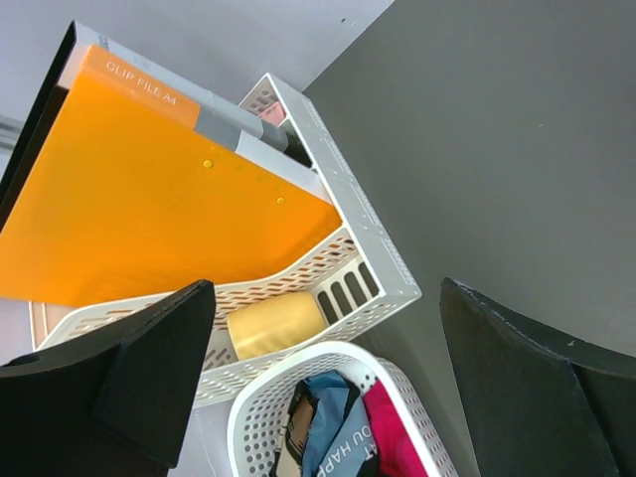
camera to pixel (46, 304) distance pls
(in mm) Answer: 387 millimeters.
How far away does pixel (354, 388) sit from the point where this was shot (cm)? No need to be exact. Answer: Around 44 centimeters.
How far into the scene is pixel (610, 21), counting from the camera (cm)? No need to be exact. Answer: Estimated at 36 centimeters.
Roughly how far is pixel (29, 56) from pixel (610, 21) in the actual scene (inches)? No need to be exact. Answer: Approximately 23 inches.
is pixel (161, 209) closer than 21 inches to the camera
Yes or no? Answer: yes
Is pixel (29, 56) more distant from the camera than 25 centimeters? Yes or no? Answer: yes
